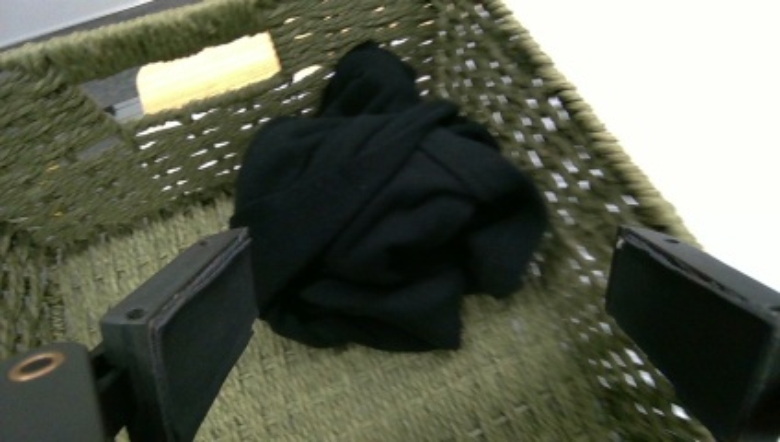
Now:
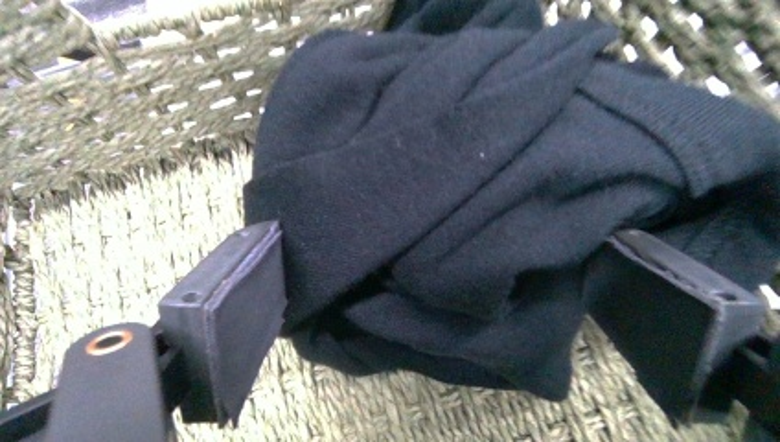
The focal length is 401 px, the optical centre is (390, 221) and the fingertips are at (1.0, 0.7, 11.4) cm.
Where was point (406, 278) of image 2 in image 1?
[332, 264]
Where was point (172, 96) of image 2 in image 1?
[170, 163]
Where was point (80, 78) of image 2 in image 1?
[108, 156]
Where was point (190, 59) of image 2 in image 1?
[185, 138]
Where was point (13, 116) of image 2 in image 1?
[58, 187]
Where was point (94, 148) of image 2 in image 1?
[111, 205]
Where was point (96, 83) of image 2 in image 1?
[119, 159]
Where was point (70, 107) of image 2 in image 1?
[99, 177]
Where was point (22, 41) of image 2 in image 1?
[74, 137]
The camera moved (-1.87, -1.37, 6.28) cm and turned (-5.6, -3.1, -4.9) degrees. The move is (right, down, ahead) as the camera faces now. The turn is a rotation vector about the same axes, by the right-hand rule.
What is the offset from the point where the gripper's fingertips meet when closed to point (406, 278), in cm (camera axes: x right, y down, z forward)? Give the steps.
Match in image 1: (332, 264)
Lens distortion: small
With the camera's turn undone = (332, 264) rotated by (5.6, 3.1, 4.9) degrees = (352, 220)
Parallax in y = 220 - 278 = -58 px
Pixels from centre = 220 - 221 = -1 px
Depth = (focal length * move down - pixels from centre * move ahead) / parallax = (401 * (-1.37) - (-1) * 6.28) / (-58) = (-549.37 - (-6.28)) / (-58) = -543.09 / (-58) = 9.4 cm
Right of the camera = (x - centre x) * depth / focal length = (406 - 390) * 9.4 / 401 = 0.4 cm
Down from the camera = (y - centre y) * depth / focal length = (278 - 221) * 9.4 / 401 = 1.3 cm
Offset = (right, down, depth) - fingertips = (0.4, 1.3, 9.4) - (1.0, 0.7, 11.4) = (-0.6, 0.6, -2.0) cm
Between the fingers? yes
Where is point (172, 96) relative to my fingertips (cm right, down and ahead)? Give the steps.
Match in image 1: (170, 163)
Lens distortion: small
With the camera's turn undone = (170, 163) rotated by (5.6, 3.1, 4.9) degrees = (200, 107)
Parallax in x = 200 - 172 = 28 px
Pixels from centre = 200 - 390 = -190 px
Depth = (focal length * move right - pixels from centre * move ahead) / parallax = (401 * (-1.87) - (-190) * 6.28) / 28 = (-749.87 - (-1193.2)) / 28 = 443.33 / 28 = 15.8 cm
Right of the camera = (x - centre x) * depth / focal length = (172 - 390) * 15.8 / 401 = -8.6 cm
Down from the camera = (y - centre y) * depth / focal length = (96 - 221) * 15.8 / 401 = -4.9 cm
Offset = (right, down, depth) - fingertips = (-8.6, -4.9, 15.8) - (1.0, 0.7, 11.4) = (-9.6, -5.6, 4.4) cm
Between the fingers? no
